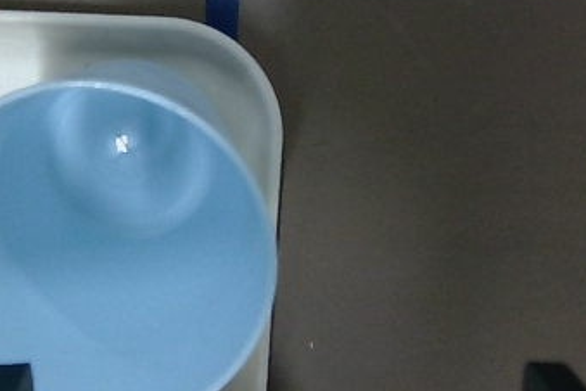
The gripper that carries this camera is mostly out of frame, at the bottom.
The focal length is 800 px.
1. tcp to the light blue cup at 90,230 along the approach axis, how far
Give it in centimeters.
6.8 centimeters
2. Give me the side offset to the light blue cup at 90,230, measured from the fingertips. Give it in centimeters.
Left by 5.0 centimeters
